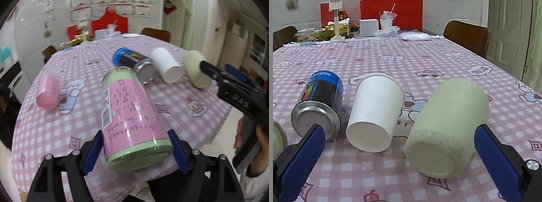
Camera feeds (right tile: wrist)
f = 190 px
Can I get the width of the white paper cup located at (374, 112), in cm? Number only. 5.6
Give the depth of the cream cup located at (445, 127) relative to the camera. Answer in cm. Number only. 15.5
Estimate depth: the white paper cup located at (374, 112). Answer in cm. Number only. 20.2
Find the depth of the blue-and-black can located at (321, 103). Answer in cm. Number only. 20.2
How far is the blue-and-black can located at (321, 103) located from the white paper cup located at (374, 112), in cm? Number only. 6.3
